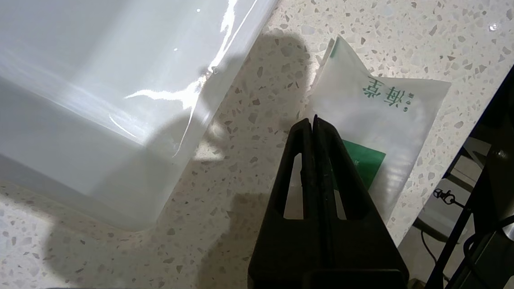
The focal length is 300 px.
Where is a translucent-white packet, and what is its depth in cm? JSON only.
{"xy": [380, 109], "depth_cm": 13.5}
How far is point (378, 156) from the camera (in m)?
0.147
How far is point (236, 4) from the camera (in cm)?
14.2
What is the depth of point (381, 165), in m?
0.149
